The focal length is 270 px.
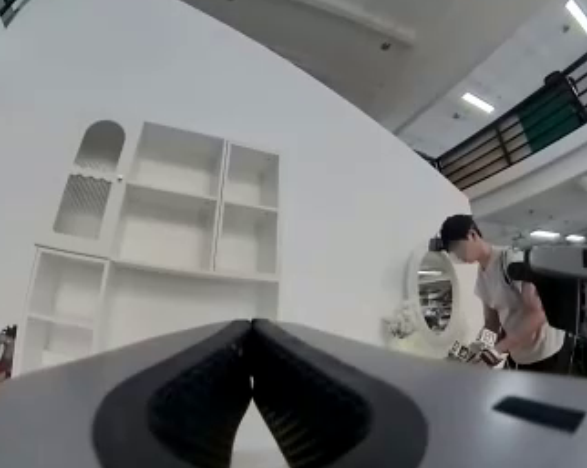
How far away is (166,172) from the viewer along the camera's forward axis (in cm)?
130.0

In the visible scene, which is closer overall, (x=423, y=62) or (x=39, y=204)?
(x=39, y=204)

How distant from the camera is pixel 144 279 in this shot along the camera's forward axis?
3.913ft

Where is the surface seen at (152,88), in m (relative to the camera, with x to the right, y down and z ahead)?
(-0.860, -0.895, 1.399)

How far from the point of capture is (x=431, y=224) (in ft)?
6.873

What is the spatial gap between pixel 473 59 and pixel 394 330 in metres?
6.423

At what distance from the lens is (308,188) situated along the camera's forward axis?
65.88 inches

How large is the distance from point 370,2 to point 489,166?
12.165 ft

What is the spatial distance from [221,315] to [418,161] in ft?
6.462

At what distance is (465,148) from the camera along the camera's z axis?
15.345 ft

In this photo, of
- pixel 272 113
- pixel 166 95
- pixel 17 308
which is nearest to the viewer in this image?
pixel 17 308

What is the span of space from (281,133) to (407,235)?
3.697 ft

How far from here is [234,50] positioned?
174.1cm

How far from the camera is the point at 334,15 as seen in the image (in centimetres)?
433.1

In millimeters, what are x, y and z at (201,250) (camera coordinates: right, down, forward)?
(-446, 88, 1303)

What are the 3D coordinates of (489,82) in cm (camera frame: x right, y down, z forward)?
(486.3, -338.5, 545.9)

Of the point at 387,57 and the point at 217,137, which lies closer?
the point at 217,137

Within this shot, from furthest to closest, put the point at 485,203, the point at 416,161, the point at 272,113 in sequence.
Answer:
the point at 485,203 → the point at 416,161 → the point at 272,113

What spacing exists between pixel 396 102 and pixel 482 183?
3074 millimetres

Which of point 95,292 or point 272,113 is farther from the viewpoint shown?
point 272,113

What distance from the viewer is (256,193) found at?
151.5 cm

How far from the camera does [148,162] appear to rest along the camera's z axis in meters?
1.264

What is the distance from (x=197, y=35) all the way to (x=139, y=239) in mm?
1605
